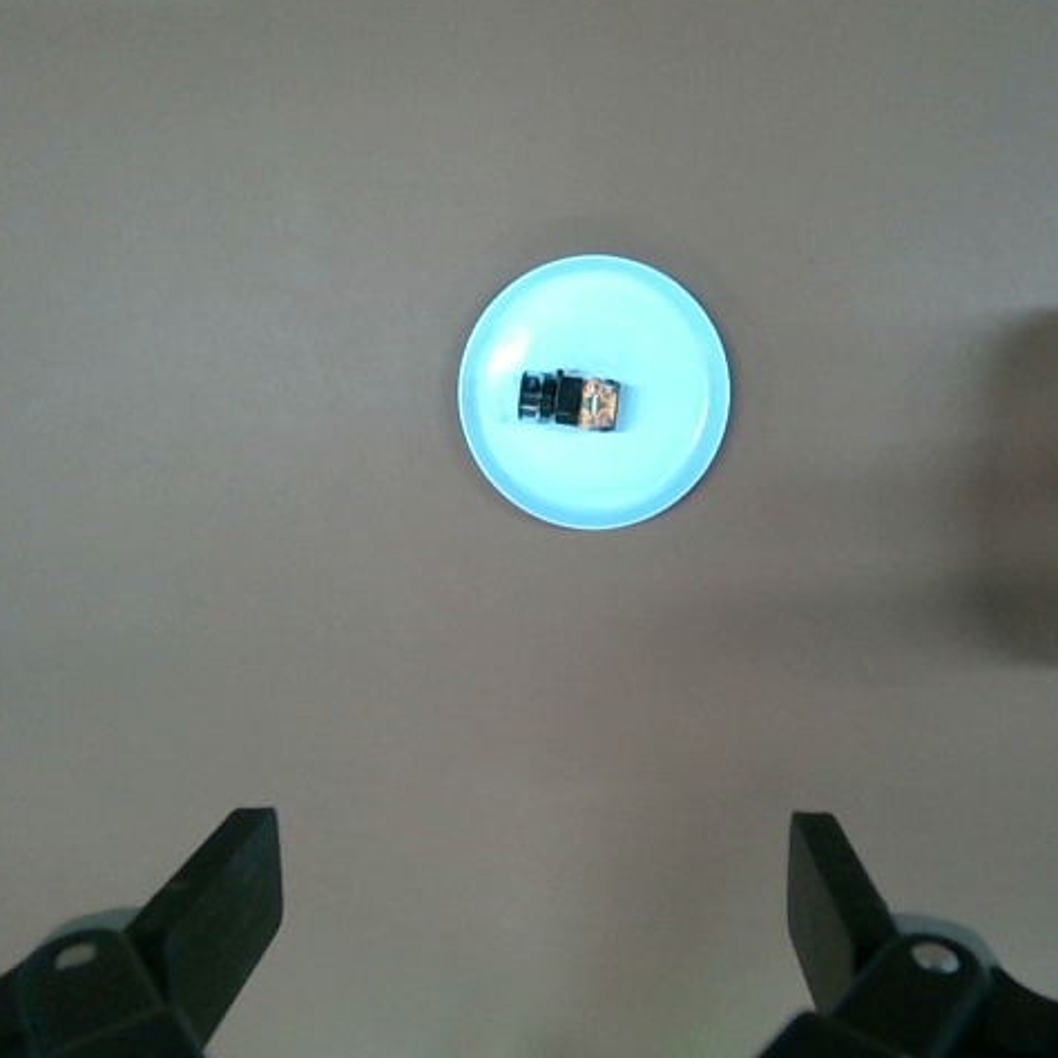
need width of the light blue plate at pixel [599, 315]
1. 15.0 inches 2. 7.3 inches 3. 63.4 inches 4. 30.8 inches
2

What's the z-distance of the light blue plate at pixel [599, 315] from the camera?
1. 23.4 inches 2. 13.5 inches
1

